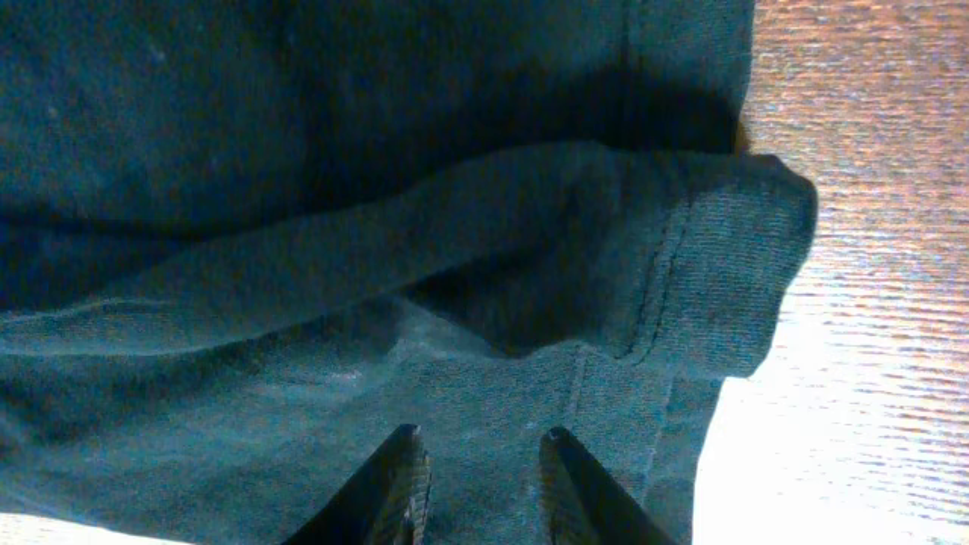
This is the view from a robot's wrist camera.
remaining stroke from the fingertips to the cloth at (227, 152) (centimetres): 4
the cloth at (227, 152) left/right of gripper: left
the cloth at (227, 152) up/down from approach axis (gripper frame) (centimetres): up by 5
